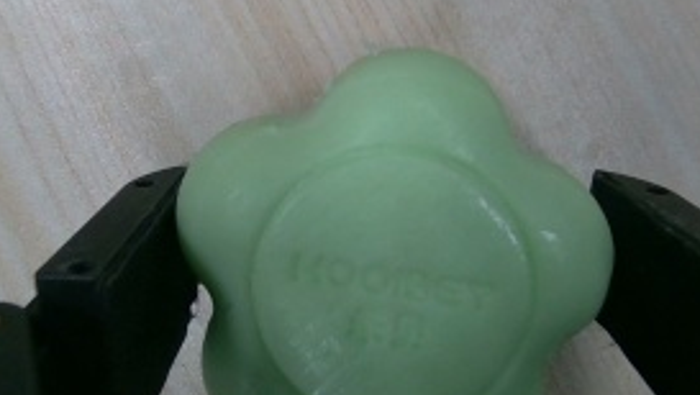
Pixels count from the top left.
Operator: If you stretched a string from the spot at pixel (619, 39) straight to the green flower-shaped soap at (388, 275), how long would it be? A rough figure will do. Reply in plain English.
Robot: About 7 centimetres, straight-line.
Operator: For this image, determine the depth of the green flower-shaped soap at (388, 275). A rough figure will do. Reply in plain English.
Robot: Maybe 6 centimetres.
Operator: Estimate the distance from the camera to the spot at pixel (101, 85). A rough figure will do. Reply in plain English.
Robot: 11 centimetres or so.
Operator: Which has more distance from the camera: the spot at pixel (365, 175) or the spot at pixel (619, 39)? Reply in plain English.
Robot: The spot at pixel (619, 39), it's more distant.
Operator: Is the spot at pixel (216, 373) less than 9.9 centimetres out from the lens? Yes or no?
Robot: yes
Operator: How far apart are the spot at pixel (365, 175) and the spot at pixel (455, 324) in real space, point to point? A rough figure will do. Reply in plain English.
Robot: I get 2 centimetres.
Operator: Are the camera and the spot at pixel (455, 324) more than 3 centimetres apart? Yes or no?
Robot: yes
